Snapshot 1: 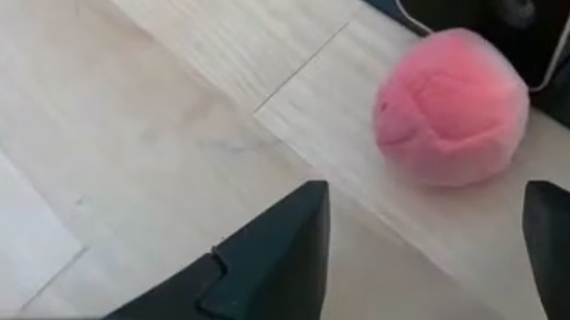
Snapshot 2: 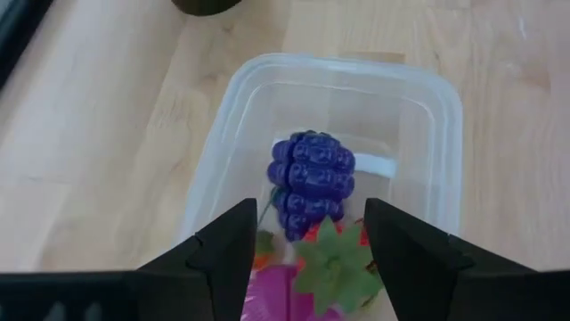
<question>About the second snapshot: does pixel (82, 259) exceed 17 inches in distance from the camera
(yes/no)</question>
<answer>No</answer>
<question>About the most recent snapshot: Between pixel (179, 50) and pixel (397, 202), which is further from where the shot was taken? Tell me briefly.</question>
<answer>Pixel (179, 50), by depth.</answer>
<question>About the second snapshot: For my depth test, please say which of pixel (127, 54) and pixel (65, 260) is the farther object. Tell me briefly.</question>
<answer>The more distant is pixel (127, 54).</answer>
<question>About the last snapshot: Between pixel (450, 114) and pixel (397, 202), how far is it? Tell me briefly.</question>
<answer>About 2.4 inches, straight-line.</answer>
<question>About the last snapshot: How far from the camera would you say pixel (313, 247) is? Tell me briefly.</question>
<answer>It's 5.3 inches away.</answer>
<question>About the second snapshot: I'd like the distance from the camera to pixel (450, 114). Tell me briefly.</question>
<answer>5.6 inches, roughly.</answer>
